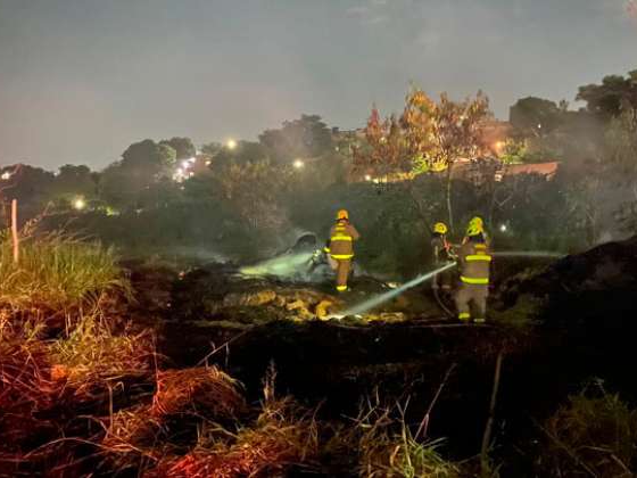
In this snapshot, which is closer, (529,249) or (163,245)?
(529,249)

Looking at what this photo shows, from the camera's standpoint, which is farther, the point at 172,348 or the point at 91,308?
the point at 91,308

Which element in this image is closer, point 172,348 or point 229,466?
point 229,466

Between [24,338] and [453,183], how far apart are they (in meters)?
18.8

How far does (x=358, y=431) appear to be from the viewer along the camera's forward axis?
368cm

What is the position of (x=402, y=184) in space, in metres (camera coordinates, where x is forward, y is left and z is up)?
(21.50, -3.55, 2.30)

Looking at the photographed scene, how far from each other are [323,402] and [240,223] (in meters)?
24.8

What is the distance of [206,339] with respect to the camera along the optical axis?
21.2 ft

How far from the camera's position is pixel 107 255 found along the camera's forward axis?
9.13 m

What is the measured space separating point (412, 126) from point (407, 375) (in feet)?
34.8

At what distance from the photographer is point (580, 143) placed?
85.5 ft

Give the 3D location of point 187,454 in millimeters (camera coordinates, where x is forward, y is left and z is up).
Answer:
(3088, 816, -1338)

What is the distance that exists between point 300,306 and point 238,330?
2.66 metres

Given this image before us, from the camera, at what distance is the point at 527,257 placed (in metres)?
13.7

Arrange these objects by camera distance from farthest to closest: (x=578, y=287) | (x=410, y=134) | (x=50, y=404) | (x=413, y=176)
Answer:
(x=413, y=176) → (x=410, y=134) → (x=578, y=287) → (x=50, y=404)

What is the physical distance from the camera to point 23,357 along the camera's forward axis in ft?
14.2

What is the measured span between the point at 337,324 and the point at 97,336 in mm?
3648

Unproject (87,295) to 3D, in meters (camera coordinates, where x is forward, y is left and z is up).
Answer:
(7.41, 3.47, -0.84)

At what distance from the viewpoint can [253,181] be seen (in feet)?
94.2

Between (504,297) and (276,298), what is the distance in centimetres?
515

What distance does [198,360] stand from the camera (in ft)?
18.0

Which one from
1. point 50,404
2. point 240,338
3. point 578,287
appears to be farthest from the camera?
point 578,287

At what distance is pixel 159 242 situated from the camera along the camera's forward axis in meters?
29.5
